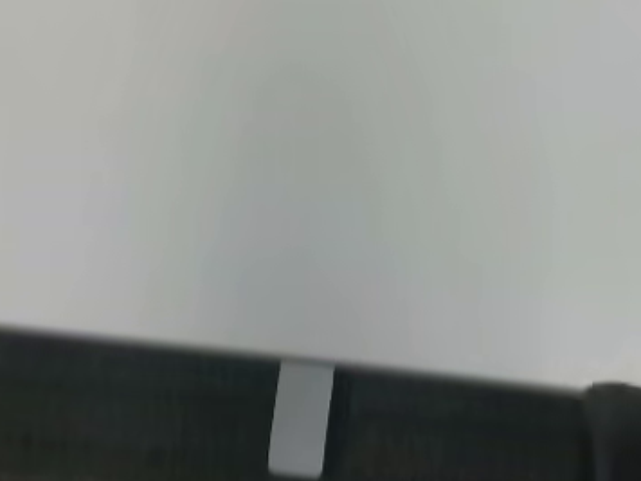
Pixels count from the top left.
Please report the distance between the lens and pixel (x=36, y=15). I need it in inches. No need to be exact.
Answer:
20 in
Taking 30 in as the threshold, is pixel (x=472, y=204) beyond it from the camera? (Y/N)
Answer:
N
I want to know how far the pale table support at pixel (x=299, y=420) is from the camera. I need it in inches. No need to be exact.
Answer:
47 in
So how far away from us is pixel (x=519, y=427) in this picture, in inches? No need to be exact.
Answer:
47 in
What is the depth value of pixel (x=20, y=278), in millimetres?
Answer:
487 mm
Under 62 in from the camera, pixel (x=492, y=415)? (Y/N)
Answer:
Y
